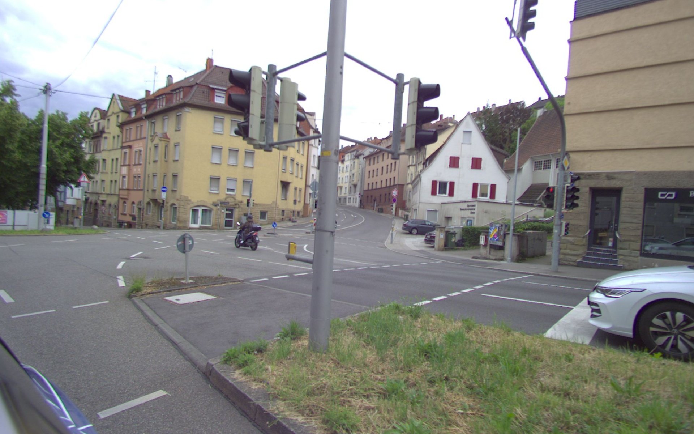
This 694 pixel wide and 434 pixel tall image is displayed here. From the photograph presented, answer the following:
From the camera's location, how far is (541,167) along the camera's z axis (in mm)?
47225

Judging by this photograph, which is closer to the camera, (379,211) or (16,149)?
(16,149)

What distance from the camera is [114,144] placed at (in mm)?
52577

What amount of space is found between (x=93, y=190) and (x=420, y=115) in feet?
224

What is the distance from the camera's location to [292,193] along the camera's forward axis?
4732 cm

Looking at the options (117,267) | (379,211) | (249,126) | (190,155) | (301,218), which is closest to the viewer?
(249,126)

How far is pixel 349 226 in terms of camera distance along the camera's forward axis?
41542 millimetres

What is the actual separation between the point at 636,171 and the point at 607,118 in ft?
7.59

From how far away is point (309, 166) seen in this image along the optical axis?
54773mm

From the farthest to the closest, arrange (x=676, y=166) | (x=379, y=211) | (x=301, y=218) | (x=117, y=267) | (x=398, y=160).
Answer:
(x=379, y=211), (x=398, y=160), (x=301, y=218), (x=676, y=166), (x=117, y=267)

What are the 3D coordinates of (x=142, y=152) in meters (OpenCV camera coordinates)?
(-25.26, -7.78, 45.67)

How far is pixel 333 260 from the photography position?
42.0ft

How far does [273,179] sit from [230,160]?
5.23m

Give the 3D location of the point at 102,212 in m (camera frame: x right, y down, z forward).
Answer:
(-36.40, -0.57, 54.98)

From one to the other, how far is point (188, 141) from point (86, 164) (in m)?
9.33

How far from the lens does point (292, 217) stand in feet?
153

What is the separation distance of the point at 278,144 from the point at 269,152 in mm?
1367

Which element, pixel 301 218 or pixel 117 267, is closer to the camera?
pixel 117 267

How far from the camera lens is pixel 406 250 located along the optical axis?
21.6 m

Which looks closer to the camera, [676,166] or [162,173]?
[676,166]

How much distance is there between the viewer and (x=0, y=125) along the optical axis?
27588mm

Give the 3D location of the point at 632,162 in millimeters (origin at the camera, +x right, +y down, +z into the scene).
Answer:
(11011, -1963, 13669)

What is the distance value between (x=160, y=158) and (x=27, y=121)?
12685mm
